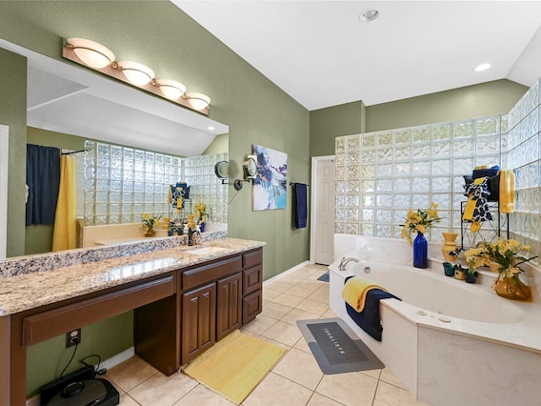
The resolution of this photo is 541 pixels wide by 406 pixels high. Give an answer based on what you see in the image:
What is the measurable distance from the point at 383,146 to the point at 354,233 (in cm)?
117

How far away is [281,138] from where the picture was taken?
12.1 ft

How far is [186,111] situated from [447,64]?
312cm

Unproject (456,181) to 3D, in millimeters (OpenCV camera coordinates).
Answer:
(2009, -233, 2612)

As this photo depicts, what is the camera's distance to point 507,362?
1288 mm

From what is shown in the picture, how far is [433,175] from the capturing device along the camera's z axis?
8.93ft

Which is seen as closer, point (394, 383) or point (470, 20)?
point (394, 383)

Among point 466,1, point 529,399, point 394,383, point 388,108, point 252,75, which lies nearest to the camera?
point 529,399

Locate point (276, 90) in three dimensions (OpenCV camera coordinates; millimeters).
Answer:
(91, -1673, 3570)

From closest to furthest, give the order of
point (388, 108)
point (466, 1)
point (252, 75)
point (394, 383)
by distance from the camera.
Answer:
point (394, 383), point (466, 1), point (252, 75), point (388, 108)

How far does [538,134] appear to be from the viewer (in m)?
1.74

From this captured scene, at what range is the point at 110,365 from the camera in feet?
5.57

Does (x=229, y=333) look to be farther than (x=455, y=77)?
No

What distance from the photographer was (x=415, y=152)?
282 centimetres

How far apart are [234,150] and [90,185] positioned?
1488mm

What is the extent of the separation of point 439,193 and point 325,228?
2045 mm

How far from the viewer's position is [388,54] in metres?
2.77

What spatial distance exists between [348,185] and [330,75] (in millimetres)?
1491

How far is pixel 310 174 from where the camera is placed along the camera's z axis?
445cm

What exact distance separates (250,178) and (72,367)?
2192 mm

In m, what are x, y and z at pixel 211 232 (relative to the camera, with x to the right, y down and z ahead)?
(-0.61, 0.30, 2.50)

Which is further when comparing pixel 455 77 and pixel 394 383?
pixel 455 77

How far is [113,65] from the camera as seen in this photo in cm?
167
